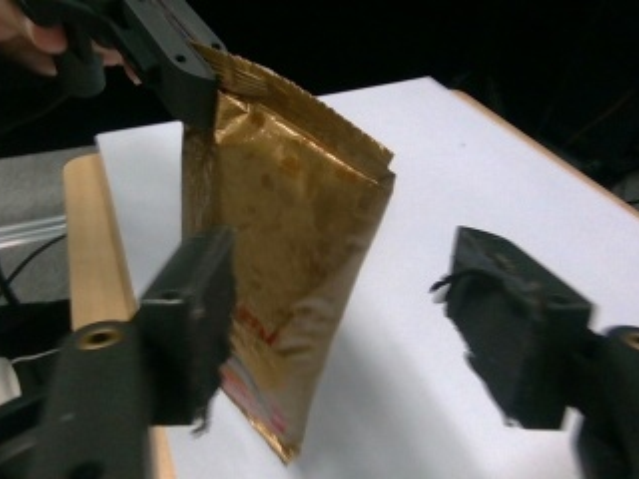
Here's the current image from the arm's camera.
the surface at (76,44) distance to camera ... 159 millimeters
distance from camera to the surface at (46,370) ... 370 millimeters
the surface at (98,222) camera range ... 434 millimeters
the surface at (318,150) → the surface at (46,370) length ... 377 millimeters
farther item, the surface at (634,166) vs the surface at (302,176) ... The surface at (634,166)
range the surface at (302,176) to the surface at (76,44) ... 111 millimeters
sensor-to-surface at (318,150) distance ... 114 millimeters
